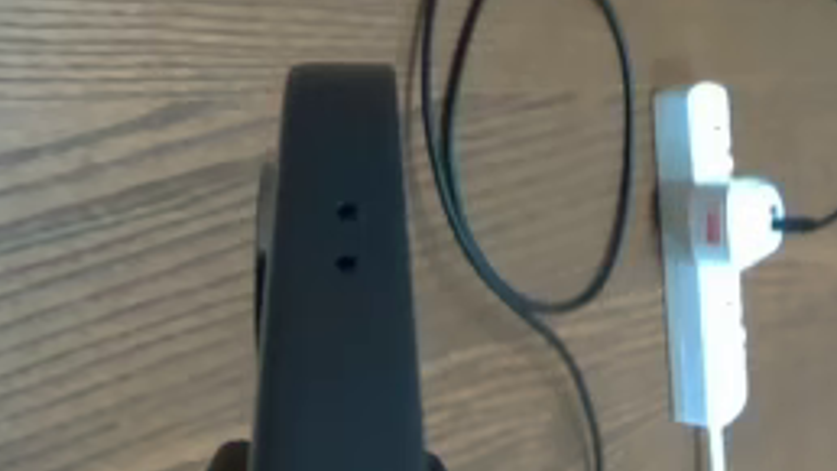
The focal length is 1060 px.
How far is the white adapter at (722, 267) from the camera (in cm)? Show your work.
Physical span ≈ 20.7 cm
Edges: (713, 85), (731, 419)
Apparent span = √((731 − 713)² + (419 − 85)²) = 334 px
Depth = focal length × physical span / apparent span = 1060 × 20.7 / 334 = 65.7 cm
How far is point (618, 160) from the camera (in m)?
0.609
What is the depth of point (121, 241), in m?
0.360
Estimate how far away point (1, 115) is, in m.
0.329
